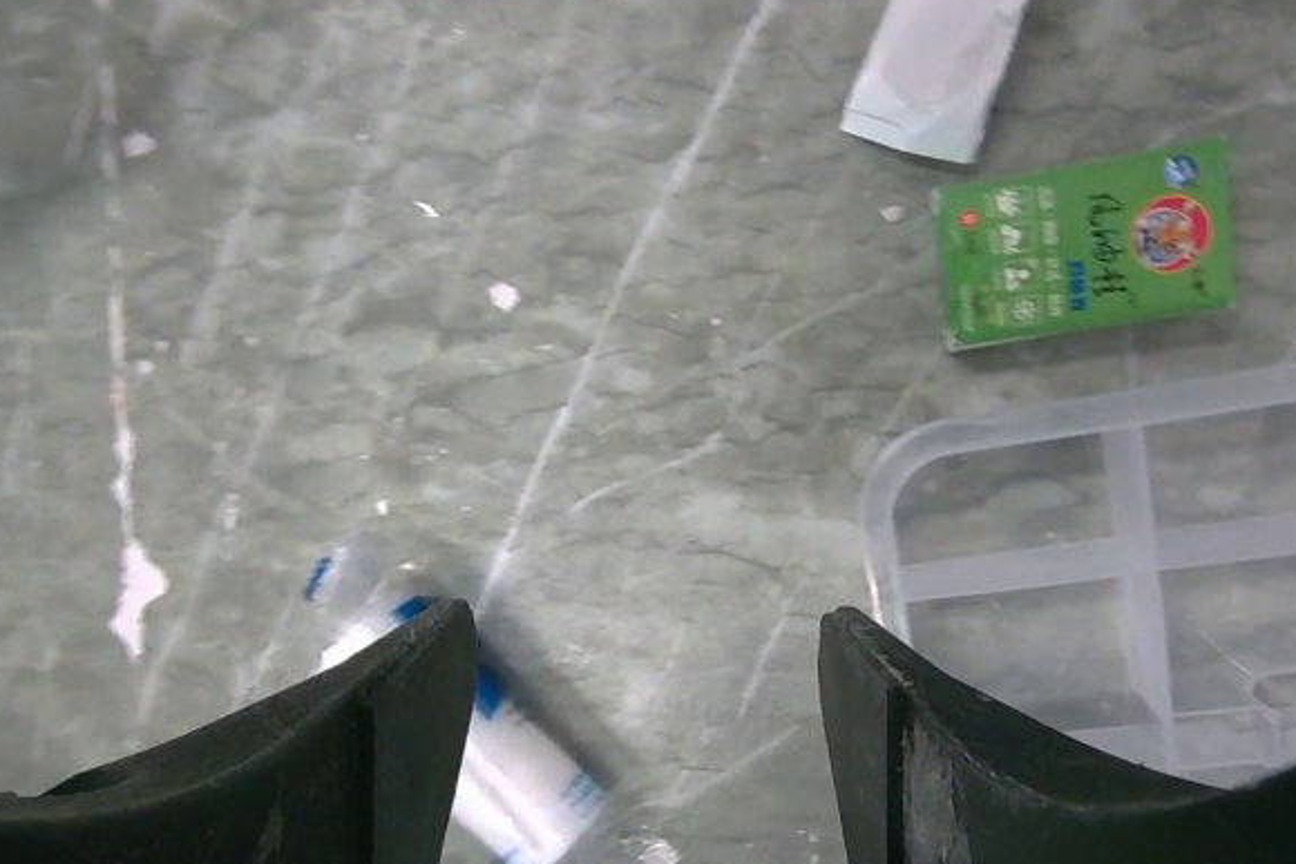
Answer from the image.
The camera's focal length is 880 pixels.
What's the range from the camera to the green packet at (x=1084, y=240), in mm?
It's about 179 millimetres away.
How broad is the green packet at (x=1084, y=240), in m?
Close to 0.03 metres.
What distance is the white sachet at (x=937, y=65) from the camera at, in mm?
About 189 millimetres from the camera.
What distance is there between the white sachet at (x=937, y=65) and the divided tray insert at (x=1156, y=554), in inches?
Somewhere around 5 inches.
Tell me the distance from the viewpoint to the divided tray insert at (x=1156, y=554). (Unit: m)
Roughly 0.21 metres.
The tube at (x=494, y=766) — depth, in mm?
It's about 222 millimetres away.
